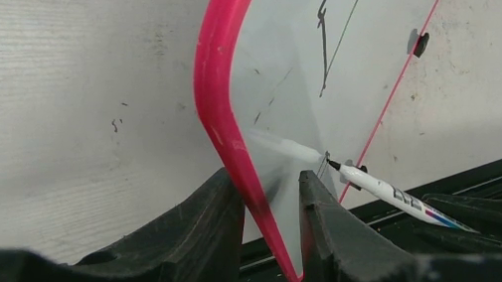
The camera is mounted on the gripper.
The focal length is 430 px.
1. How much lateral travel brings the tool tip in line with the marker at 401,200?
7.3 cm to the right
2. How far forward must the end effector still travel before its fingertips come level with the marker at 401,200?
around 4.4 cm
